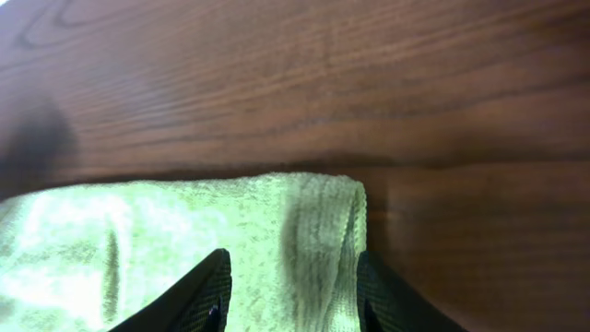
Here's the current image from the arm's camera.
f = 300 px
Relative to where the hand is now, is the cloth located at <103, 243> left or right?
left

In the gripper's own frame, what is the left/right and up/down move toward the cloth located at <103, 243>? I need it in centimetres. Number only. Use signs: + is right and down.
-11.7, 4.9

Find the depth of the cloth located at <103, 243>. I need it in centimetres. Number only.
18.4

